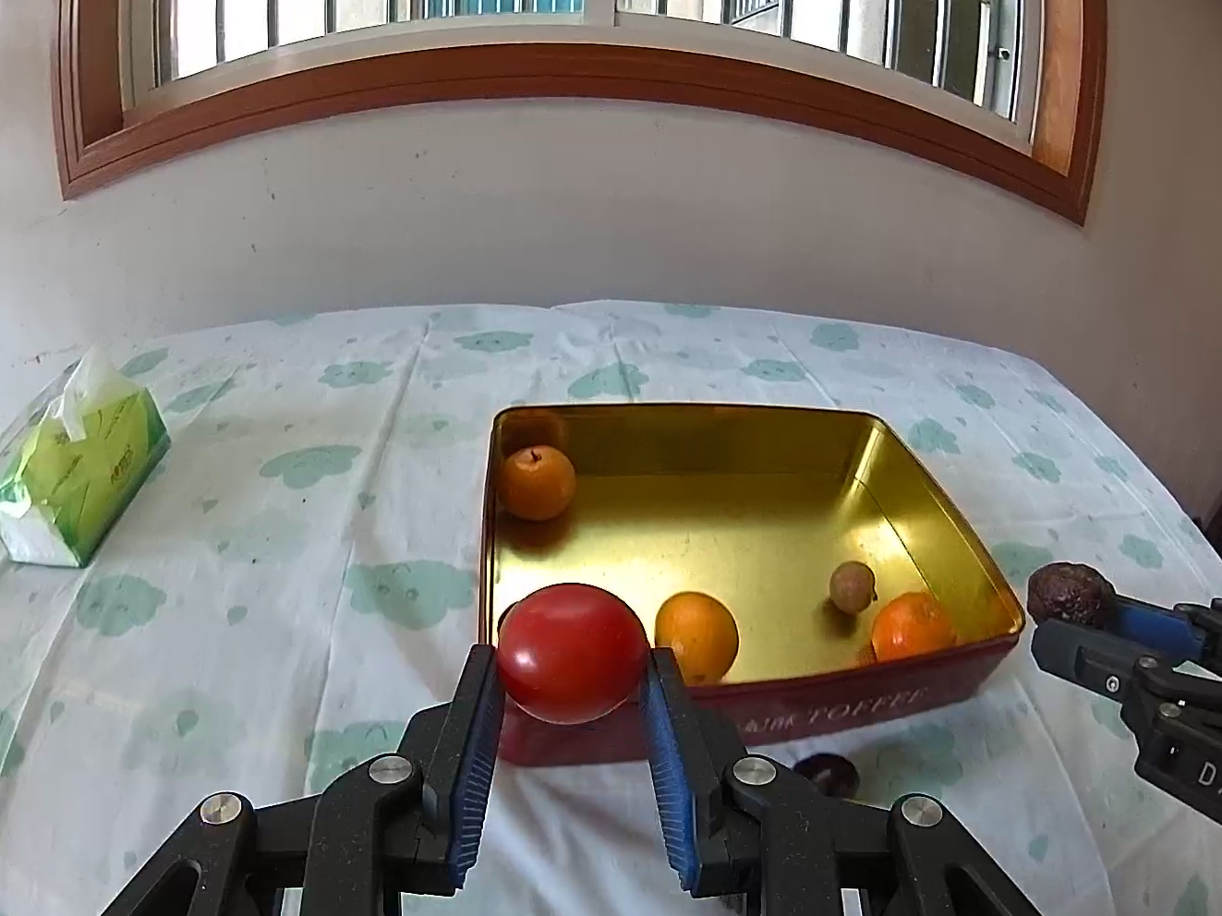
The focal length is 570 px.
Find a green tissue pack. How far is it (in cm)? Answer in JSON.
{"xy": [96, 441], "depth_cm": 27.5}
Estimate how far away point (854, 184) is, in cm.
56.0
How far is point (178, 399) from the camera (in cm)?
40.8
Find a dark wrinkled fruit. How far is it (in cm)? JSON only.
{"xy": [1051, 599], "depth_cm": 13.7}
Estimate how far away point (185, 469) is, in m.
0.333
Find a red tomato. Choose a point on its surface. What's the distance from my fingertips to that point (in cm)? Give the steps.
Where the fingertips would meet: at (570, 662), depth ≈ 13.1 cm
Red tomato: at (574, 649), depth ≈ 10.6 cm
Ahead = object depth - fingertip depth = 10.6 - 13.1 = -2.5 cm
Right of the fingertips ≈ 0.1 cm
Down from the fingertips ≈ -0.9 cm
Distance = √(ahead² + right² + down²) = √((-2.5)² + 0.1² + (-0.9)²) = 2.7 cm
